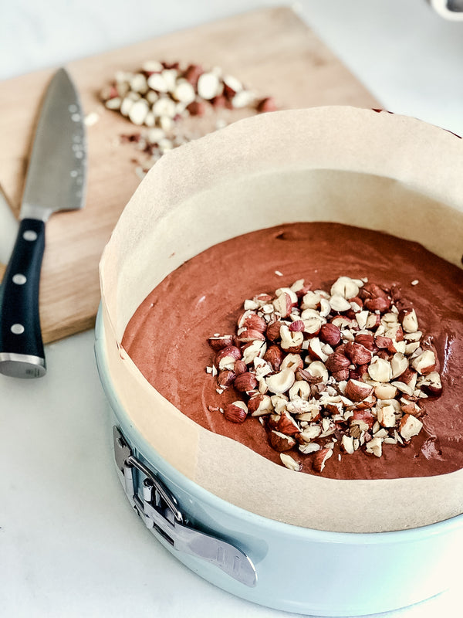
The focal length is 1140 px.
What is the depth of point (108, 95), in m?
1.102
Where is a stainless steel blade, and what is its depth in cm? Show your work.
Location: (57, 154)
Opposite edges: (45, 220), (65, 70)
Size in pixels = √((65 - 45)² + (220 - 70)²) = 151 px
Actual size ≈ 13.5 cm
Depth = focal length · actual size / size in pixels = 1140 · 13.5 / 151 = 101.9 cm
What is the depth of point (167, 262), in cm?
91.0
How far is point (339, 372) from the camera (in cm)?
83.9
